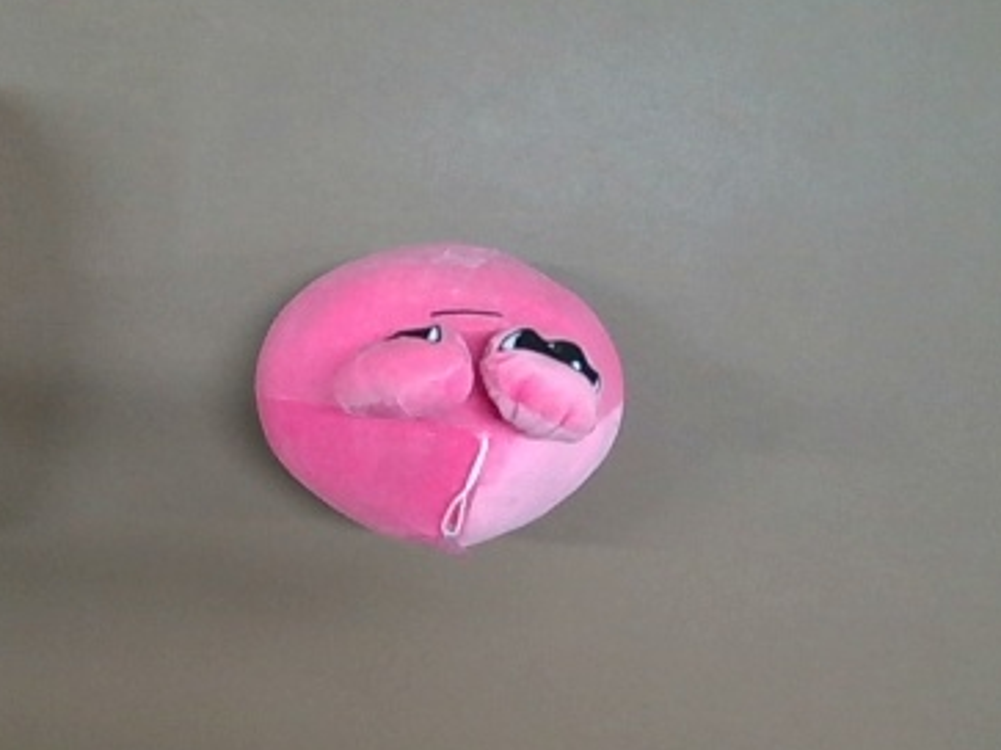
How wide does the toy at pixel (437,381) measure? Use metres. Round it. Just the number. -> 0.17
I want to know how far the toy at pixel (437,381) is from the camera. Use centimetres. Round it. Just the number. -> 43
